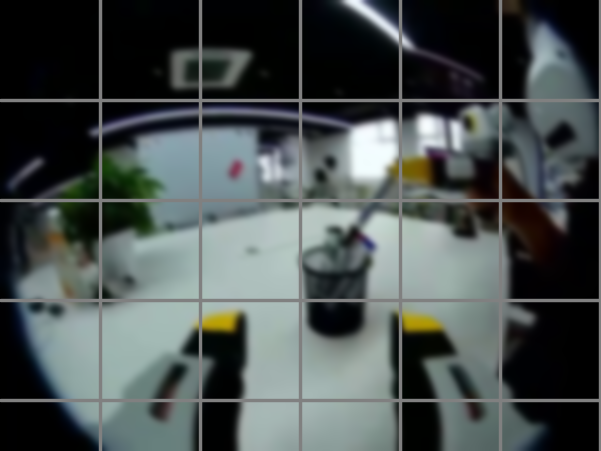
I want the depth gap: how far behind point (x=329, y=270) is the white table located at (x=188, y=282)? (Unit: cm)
12.5
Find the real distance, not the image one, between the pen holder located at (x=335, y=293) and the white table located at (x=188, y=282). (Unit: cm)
36.5
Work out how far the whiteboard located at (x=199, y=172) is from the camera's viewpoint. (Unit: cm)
116.5
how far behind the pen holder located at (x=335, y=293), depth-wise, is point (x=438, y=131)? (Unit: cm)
365.1
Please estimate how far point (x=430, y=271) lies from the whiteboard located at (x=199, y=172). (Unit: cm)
139.1
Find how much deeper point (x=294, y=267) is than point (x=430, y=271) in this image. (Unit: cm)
8.3
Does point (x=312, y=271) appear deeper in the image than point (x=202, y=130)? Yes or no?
no
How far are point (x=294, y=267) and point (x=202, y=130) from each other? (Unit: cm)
124.8
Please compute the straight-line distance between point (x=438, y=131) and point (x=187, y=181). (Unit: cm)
535.5
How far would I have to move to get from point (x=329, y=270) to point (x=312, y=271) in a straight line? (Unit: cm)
4.7
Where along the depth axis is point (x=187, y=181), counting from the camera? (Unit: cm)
112.5
